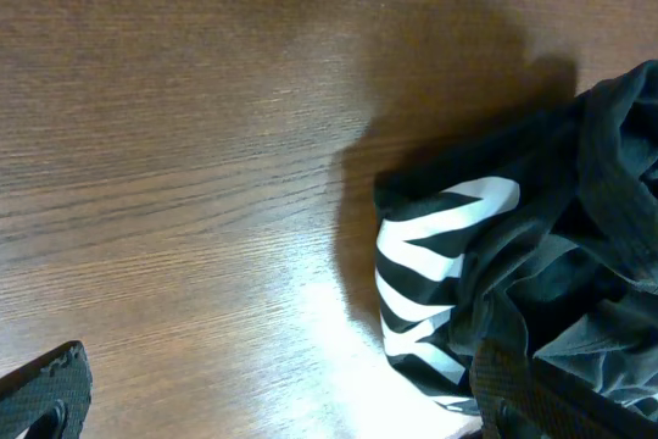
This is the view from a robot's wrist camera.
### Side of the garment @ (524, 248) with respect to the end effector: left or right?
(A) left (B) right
(B) right

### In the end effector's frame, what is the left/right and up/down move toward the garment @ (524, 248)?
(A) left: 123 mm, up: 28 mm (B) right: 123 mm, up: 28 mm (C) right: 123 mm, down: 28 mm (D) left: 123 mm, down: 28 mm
(C) right: 123 mm, down: 28 mm

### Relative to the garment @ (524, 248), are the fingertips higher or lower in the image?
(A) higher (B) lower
(B) lower

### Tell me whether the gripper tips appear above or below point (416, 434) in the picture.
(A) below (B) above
(B) above

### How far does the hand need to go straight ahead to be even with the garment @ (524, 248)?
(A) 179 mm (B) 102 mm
(B) 102 mm

